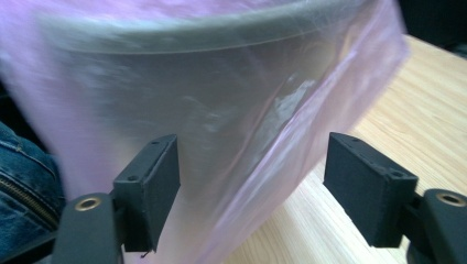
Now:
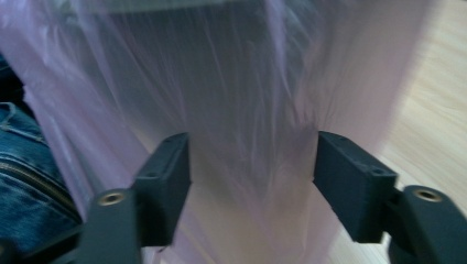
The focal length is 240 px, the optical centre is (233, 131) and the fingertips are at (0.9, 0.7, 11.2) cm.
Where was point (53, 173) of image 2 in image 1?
[31, 183]
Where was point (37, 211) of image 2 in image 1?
[13, 221]
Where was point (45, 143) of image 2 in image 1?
[25, 153]
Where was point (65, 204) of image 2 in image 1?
[42, 214]
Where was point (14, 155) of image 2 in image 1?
out of view
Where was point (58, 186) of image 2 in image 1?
[35, 196]
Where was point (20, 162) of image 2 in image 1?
[0, 172]
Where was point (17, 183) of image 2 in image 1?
out of view
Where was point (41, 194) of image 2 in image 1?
[18, 204]
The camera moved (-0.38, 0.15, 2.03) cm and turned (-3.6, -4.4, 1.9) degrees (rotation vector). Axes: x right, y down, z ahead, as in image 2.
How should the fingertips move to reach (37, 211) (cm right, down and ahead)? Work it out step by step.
Match in image 1: (13, 221)
Lens distortion: small
Without the rotation = (13, 221) rotated by (3.6, 4.4, -1.9) degrees = (51, 206)
Disparity in x = 51 - 37 = 14 px
Pixels from centre = 51 - 233 = -182 px
Depth = (focal length * move right - pixels from centre * move ahead) / disparity = (240 * (-0.38) - (-182) * 2.03) / 14 = (-91.2 - (-369.46)) / 14 = 278.26 / 14 = 19.9 cm
Right of the camera = (x - centre x) * depth / focal length = (37 - 233) * 19.9 / 240 = -16.3 cm
Down from the camera = (y - centre y) * depth / focal length = (211 - 131) * 19.9 / 240 = 6.6 cm
From the fingertips = (right, down, depth) - fingertips = (-16.3, 6.6, 19.9) - (0.9, 0.7, 11.2) = (-17.2, 5.9, 8.7) cm
Between the fingers? no
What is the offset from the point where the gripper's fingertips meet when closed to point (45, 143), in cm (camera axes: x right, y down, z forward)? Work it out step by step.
Match in image 1: (25, 153)
Lens distortion: small
Without the rotation = (25, 153) rotated by (3.6, 4.4, -1.9) degrees = (57, 143)
Disparity in x = 57 - 45 = 12 px
Pixels from centre = 57 - 233 = -176 px
Depth = (focal length * move right - pixels from centre * move ahead) / disparity = (240 * (-0.38) - (-176) * 2.03) / 12 = (-91.2 - (-357.28)) / 12 = 266.08 / 12 = 22.2 cm
Right of the camera = (x - centre x) * depth / focal length = (45 - 233) * 22.2 / 240 = -17.4 cm
Down from the camera = (y - centre y) * depth / focal length = (143 - 131) * 22.2 / 240 = 1.1 cm
From the fingertips = (right, down, depth) - fingertips = (-17.4, 1.1, 22.2) - (0.9, 0.7, 11.2) = (-18.3, 0.4, 11.0) cm
Between the fingers? no
